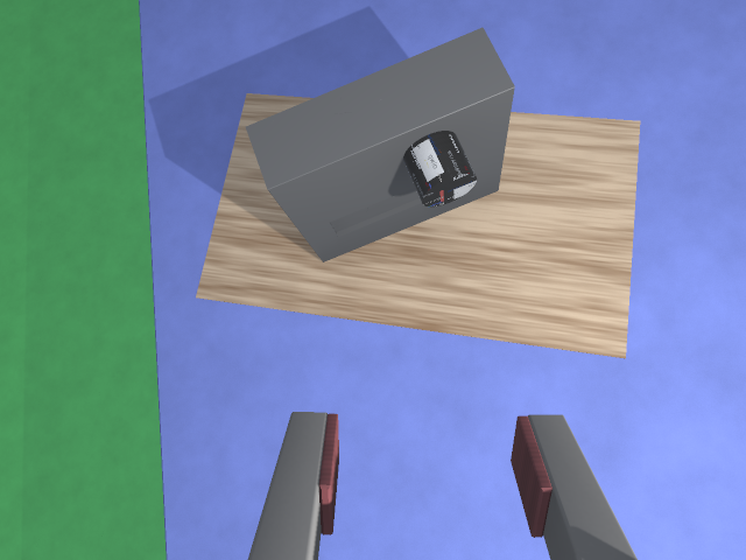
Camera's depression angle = 72°
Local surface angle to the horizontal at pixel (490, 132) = 90°
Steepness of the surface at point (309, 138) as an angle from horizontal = 0°
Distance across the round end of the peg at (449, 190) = 4.1 cm
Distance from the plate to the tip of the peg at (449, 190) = 3.5 cm
